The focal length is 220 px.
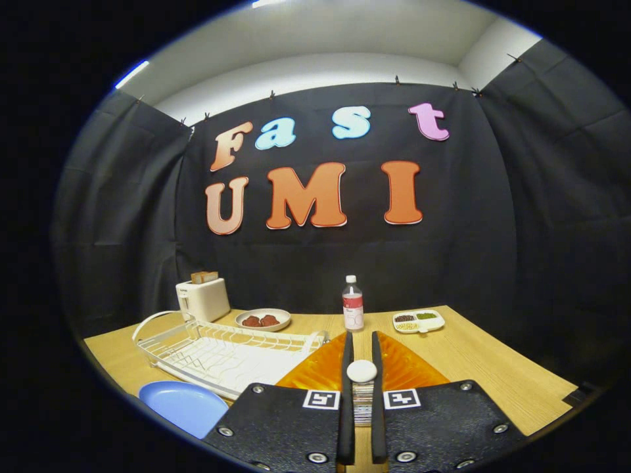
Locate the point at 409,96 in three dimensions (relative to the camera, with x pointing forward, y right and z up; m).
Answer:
(0.784, 0.411, 0.820)

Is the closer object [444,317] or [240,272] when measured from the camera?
[444,317]

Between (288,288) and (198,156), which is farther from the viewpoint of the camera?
(198,156)

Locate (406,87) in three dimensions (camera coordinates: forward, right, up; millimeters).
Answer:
(790, 408, 914)

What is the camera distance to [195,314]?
62.3 cm

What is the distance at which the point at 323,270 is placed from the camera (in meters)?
0.84

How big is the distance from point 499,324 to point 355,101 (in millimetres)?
1365

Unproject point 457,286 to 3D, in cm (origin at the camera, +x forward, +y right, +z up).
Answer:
(69.1, 54.8, -22.5)

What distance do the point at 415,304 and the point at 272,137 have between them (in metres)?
1.09

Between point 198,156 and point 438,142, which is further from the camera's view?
point 198,156

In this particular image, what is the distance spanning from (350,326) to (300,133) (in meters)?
0.94

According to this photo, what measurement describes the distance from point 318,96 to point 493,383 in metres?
1.37

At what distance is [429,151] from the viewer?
75.3cm

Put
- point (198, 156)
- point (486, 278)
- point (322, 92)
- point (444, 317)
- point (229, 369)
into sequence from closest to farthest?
1. point (229, 369)
2. point (444, 317)
3. point (486, 278)
4. point (322, 92)
5. point (198, 156)

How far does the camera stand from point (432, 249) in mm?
734

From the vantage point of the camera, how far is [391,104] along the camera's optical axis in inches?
31.76

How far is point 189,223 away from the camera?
3.506 ft

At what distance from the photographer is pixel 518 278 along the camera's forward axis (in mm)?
549

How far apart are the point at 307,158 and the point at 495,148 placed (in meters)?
0.85

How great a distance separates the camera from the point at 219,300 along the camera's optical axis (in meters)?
0.76

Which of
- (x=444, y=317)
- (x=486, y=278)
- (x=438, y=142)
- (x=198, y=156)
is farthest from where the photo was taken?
(x=198, y=156)

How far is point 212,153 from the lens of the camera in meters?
1.06

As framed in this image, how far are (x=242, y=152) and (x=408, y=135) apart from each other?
805 mm
